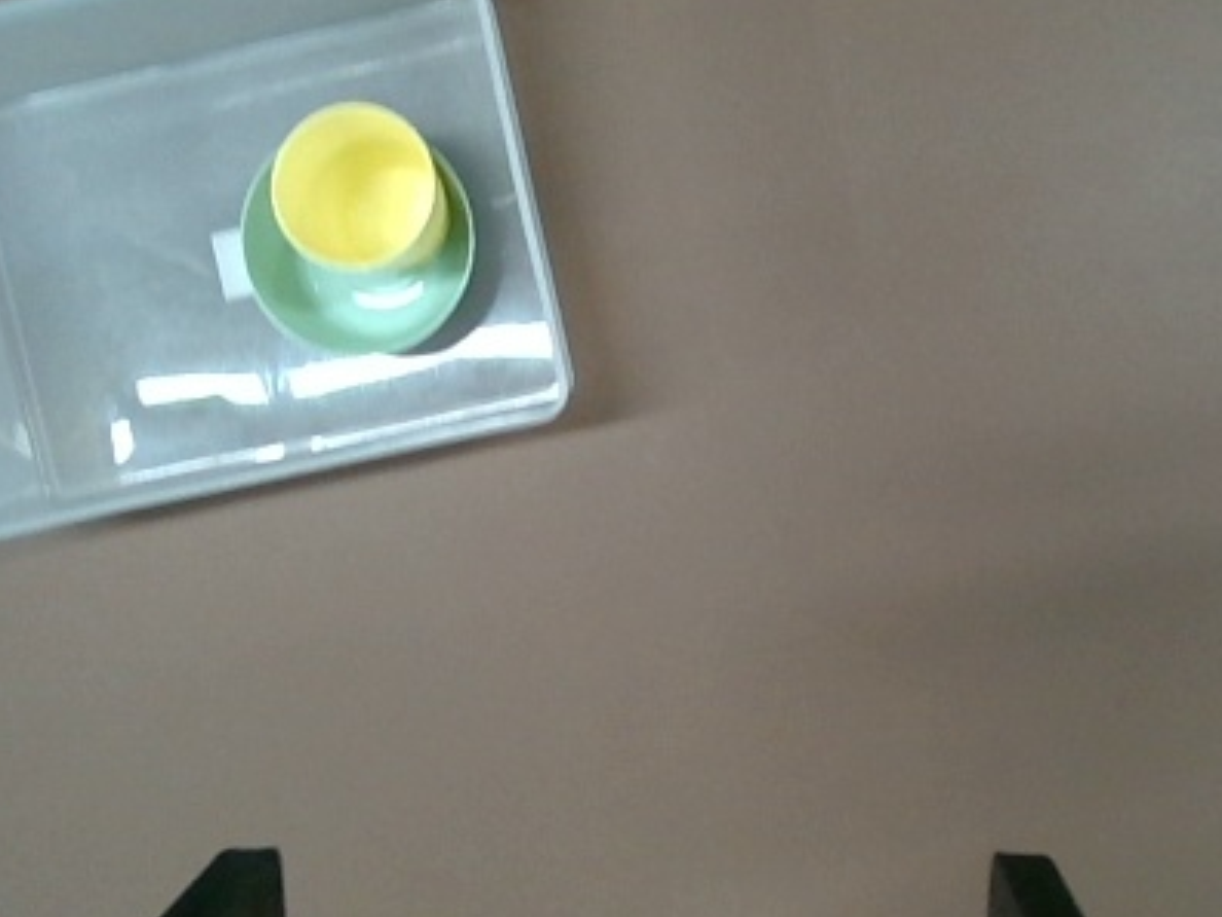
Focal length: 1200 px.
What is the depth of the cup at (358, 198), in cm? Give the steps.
Actual span ≈ 8.7 cm
Endpoints: (315, 111), (402, 285)
Span in the image = √((402 - 315)² + (285 - 111)²) = 195 px
Distance = focal length · actual span / span in the image = 1200 · 8.7 / 195 = 53.5 cm
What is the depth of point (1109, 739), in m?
0.655
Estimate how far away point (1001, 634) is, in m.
0.651
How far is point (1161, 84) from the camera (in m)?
0.631
